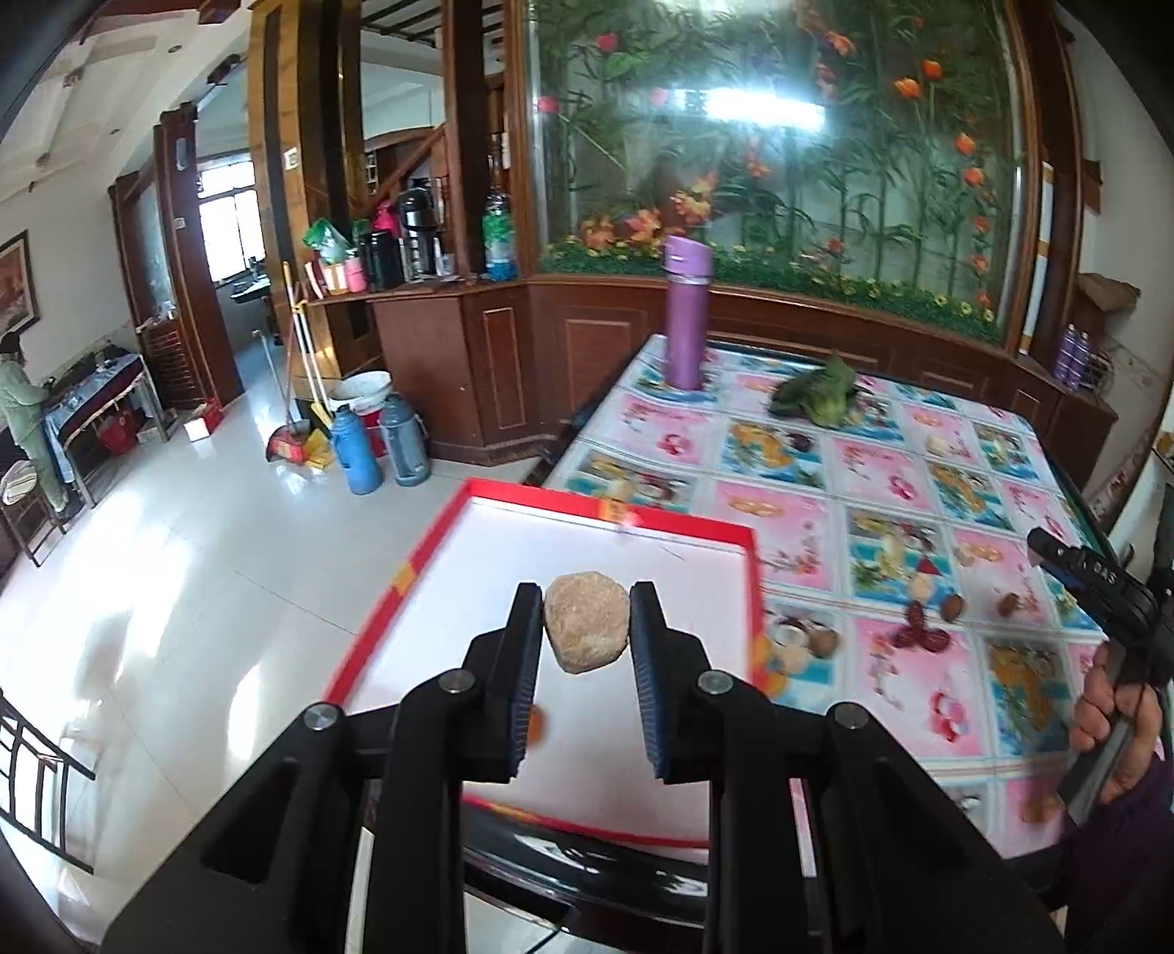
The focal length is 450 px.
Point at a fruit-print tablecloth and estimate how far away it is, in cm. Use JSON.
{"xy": [881, 470], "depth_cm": 47.2}
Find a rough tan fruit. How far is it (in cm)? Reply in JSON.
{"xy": [586, 633], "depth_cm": 11.0}
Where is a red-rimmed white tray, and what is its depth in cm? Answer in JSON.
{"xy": [749, 580], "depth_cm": 34.3}
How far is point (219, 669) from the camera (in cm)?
99.1
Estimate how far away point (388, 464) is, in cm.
179.7
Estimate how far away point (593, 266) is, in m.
1.420
